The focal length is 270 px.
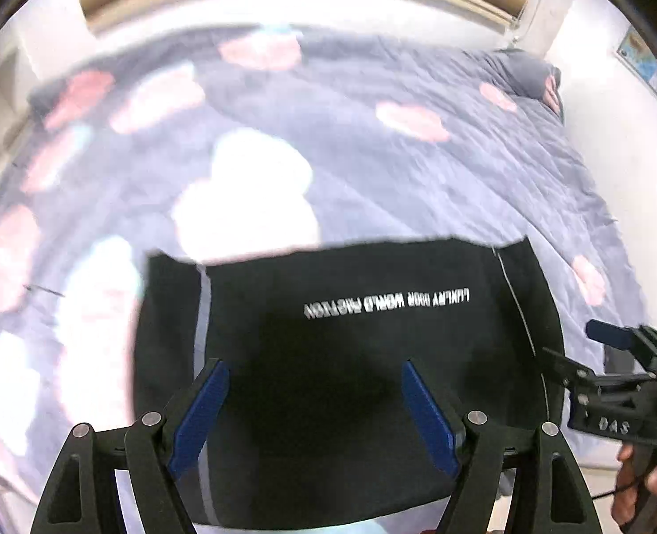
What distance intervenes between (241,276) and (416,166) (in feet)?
1.157

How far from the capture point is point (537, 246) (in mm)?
415

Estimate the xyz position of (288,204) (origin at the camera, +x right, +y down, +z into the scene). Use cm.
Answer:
(-5.9, -9.4, 40.1)

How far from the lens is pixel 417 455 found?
23.4cm

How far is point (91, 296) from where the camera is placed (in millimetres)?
294

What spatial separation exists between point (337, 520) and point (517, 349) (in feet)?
1.012

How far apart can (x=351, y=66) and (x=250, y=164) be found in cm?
40.6

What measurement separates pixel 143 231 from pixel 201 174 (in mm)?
129

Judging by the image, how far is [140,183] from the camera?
1.215ft

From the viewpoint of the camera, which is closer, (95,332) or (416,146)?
(95,332)

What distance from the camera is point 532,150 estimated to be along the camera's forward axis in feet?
1.710

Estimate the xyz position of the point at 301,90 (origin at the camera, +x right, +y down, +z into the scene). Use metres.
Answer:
(-0.053, -0.375, 0.491)

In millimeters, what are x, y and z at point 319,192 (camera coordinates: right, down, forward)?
(-13, -116, 414)

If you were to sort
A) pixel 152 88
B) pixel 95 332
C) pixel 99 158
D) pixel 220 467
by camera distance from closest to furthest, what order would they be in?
pixel 220 467
pixel 95 332
pixel 99 158
pixel 152 88

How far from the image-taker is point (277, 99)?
1.550ft

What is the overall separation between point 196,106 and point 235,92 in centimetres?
8.5

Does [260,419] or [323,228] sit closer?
[260,419]

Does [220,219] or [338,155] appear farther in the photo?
[338,155]

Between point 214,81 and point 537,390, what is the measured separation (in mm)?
823

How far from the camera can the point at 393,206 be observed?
0.424 meters

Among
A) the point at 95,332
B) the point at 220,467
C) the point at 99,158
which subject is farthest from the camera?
the point at 99,158

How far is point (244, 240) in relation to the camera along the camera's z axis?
37.3cm

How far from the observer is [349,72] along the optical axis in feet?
1.768
